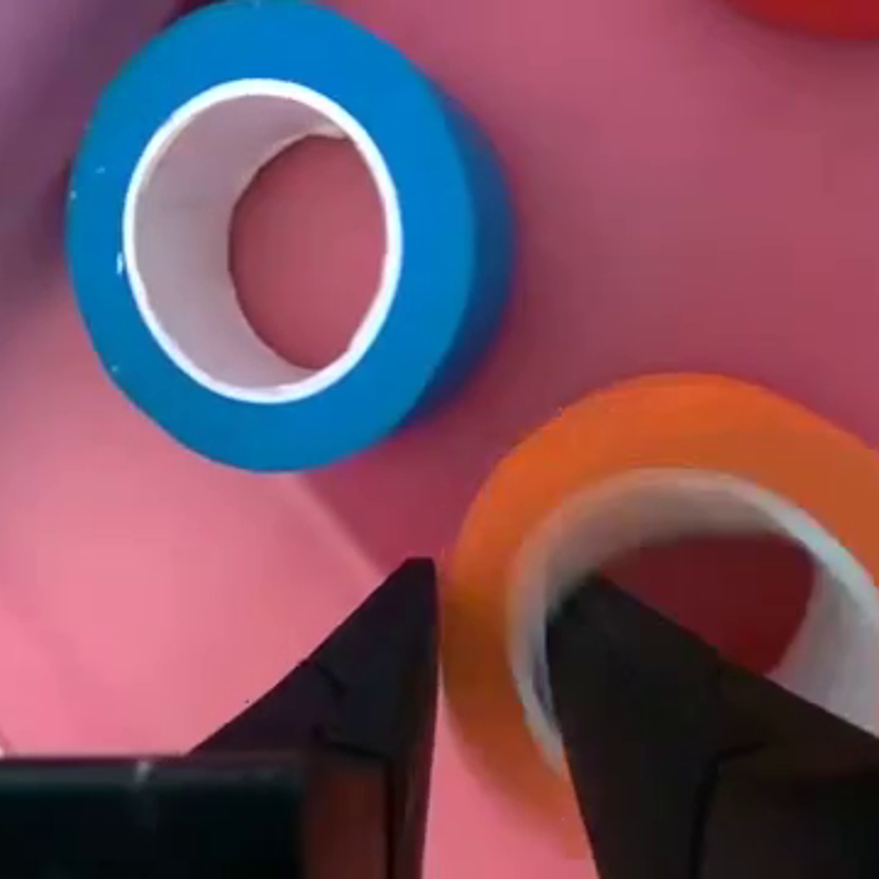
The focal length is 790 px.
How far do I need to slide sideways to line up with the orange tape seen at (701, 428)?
Right by 22 mm

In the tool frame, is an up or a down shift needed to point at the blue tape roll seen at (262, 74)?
Up

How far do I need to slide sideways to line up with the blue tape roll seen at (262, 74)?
Left by 29 mm

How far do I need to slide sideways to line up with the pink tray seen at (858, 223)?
Right by 47 mm

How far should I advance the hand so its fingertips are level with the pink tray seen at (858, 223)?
8 mm

